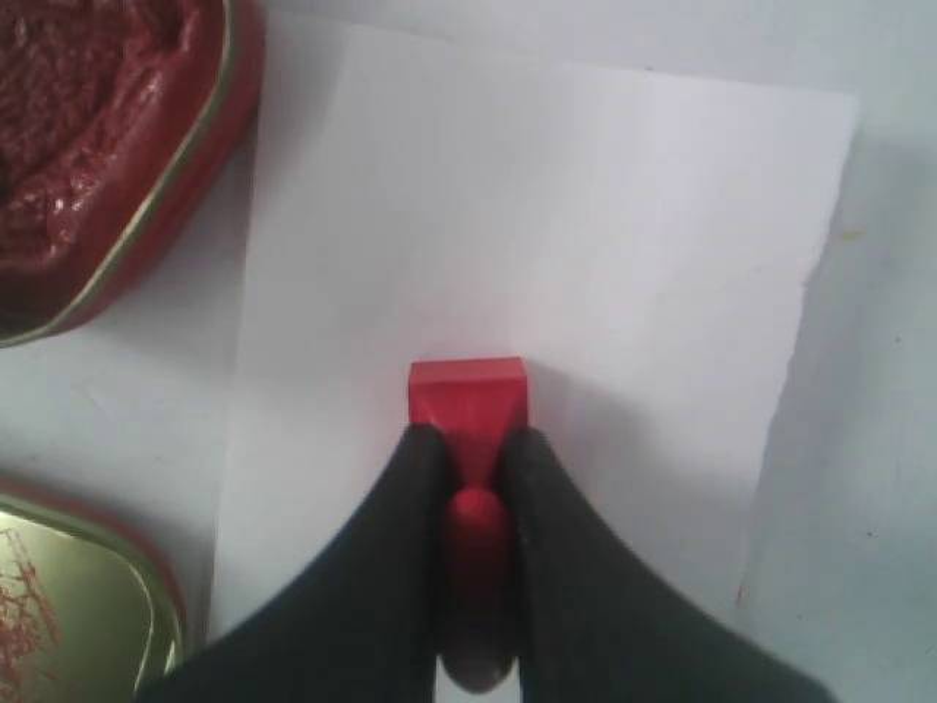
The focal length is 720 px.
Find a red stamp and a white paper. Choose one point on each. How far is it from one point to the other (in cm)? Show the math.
Red stamp: pixel (467, 400), depth ≈ 11.9 cm
White paper: pixel (586, 221), depth ≈ 12.7 cm
Gap across the image ≈ 3.7 cm
Depth gap = 12.7 − 11.9 = 0.8 cm
Straight-line distance = √(gap across the image² + depth gap²) = √(3.7² + 0.8²) = 3.8 cm
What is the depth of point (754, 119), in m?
0.12
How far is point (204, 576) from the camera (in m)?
0.14
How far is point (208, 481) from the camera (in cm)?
13.5
